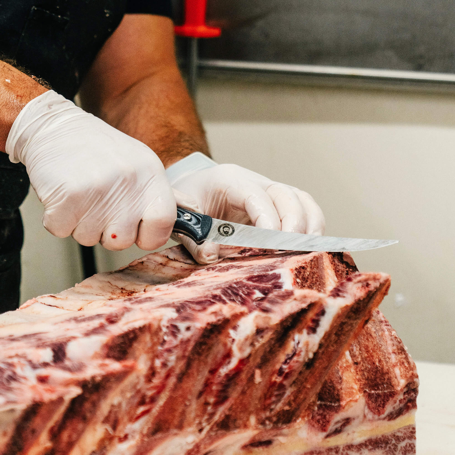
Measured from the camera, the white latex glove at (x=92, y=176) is 545 mm away.
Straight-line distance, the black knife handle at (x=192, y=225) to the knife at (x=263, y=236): 61 mm.
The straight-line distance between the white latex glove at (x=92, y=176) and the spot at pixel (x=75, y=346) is 167 mm.
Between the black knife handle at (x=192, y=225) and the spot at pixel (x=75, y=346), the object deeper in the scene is the black knife handle at (x=192, y=225).
